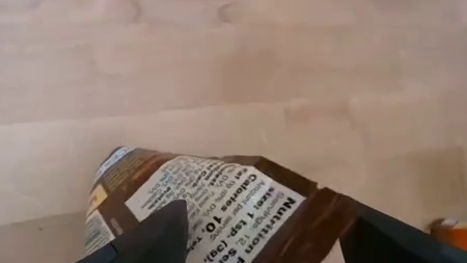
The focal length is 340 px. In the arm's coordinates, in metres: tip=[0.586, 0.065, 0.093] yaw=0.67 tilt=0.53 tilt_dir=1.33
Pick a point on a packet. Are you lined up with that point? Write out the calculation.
Packet: pixel (269, 220)
Going straight down, the gripper lands at: (258, 216)
Offset right in the image ≈ -0.005 m, after correcting for the viewing angle (in raw pixels, the point is right of the landing spot)
Offset up in the image ≈ 0.002 m
Image right, in the arm's axes = (cos(yaw), sin(yaw)) = (cos(0.67), sin(0.67)) = (0.784, 0.621)
Image up, in the arm's axes = (-sin(yaw), cos(yaw)) = (-0.621, 0.784)
Move = offset right * image right + offset up * image up = -0.005 * (0.784, 0.621) + 0.002 * (-0.621, 0.784) = (-0.005, -0.002) m
Goal = tip + move = (0.586, 0.065) + (-0.005, -0.002) = (0.581, 0.063) m
Distance to move = sqrt((-0.005)^2 + (-0.002)^2) = 0.005 m
Lined up (within 0.02 m)? 0.005 < 0.02, so yes
